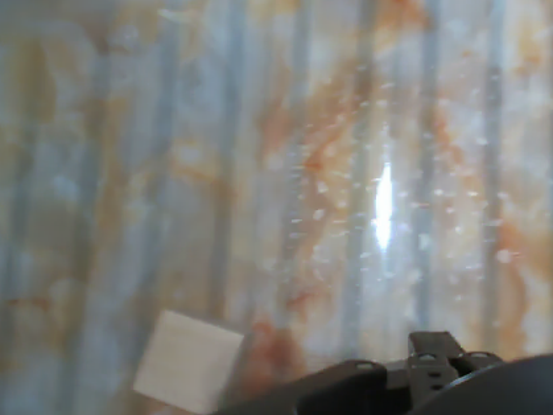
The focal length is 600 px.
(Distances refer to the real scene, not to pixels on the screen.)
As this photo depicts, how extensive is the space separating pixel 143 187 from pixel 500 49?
264 millimetres

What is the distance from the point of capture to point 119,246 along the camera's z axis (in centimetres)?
41.0

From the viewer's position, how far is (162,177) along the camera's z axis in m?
0.414

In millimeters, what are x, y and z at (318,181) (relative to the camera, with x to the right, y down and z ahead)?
(29, -18, 405)

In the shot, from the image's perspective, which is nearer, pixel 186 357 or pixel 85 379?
pixel 186 357

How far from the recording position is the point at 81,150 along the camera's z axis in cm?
42.0

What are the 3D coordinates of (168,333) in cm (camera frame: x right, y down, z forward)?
(-6.2, 7.3, 35.1)

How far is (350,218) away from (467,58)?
5.48 inches

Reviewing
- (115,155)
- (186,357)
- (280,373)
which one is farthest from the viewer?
(115,155)

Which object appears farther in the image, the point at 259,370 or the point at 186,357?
the point at 259,370

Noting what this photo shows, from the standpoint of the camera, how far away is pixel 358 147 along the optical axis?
405 mm

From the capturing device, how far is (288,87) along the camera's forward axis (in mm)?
414

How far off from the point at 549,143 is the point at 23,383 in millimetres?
383

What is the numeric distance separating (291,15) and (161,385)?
0.258 metres

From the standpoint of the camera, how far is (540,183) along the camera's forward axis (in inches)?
15.40

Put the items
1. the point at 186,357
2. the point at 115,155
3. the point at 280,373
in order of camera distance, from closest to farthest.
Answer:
1. the point at 186,357
2. the point at 280,373
3. the point at 115,155

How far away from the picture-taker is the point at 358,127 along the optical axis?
16.02 inches

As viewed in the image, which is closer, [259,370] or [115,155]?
[259,370]

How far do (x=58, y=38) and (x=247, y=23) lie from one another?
12.9 centimetres

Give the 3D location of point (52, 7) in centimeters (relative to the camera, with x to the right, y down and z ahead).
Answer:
(-15.3, -13.7, 42.8)

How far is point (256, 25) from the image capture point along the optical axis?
0.422 m

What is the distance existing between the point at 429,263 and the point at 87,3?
0.295 metres

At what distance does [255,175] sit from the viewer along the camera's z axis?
40.9cm
